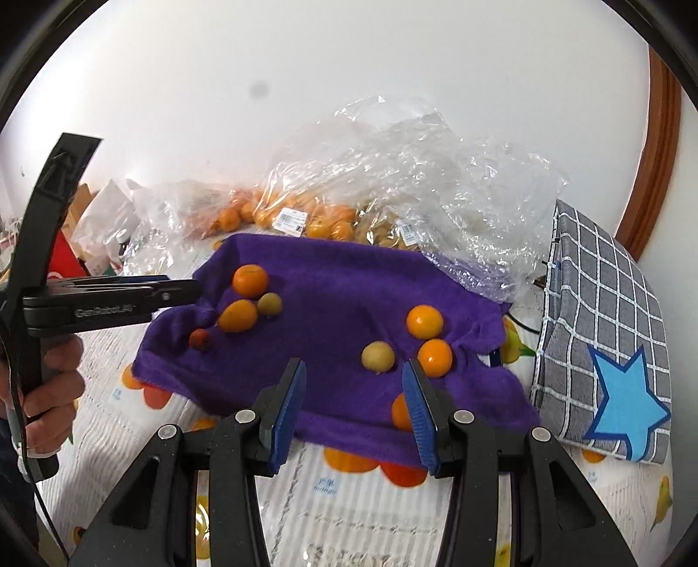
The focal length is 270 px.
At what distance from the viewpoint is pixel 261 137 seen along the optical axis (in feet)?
1.320

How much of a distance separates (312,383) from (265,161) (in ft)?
1.349

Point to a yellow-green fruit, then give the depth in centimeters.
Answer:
[269,304], 26.7 centimeters

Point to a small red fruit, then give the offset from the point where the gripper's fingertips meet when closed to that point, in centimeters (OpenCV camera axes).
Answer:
(200, 339), offset (-15.5, 0.6, 10.4)

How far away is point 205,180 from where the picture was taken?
0.476 metres

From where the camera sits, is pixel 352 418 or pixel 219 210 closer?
pixel 352 418

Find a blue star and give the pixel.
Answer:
[630,405]

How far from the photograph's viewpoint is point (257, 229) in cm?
41.9

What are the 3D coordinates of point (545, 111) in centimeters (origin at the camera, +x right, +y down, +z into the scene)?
(30.7, -29.8, 26.9)

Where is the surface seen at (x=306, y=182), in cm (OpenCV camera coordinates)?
(-7.5, -17.8, 38.4)

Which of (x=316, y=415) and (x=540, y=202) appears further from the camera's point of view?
(x=540, y=202)

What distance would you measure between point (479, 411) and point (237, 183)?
0.546m

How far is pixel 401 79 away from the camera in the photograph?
30.2cm

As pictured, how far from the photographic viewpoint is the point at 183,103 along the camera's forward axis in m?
0.351

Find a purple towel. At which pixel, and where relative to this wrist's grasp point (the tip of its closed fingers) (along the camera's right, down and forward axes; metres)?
(340, 279), offset (-0.017, -0.057, 0.187)

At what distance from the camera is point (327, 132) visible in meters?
0.339

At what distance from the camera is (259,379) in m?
0.224

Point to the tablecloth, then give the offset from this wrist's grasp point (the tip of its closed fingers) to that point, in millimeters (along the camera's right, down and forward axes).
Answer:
[358, 502], offset (2, 115, 27)

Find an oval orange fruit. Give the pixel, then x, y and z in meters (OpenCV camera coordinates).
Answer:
[238,315], at (-0.114, 0.018, 0.247)

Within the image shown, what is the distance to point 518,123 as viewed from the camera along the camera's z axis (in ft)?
0.988

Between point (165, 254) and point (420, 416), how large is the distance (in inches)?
16.37

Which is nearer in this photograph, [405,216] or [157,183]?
[405,216]

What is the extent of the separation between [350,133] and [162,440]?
1.341 feet
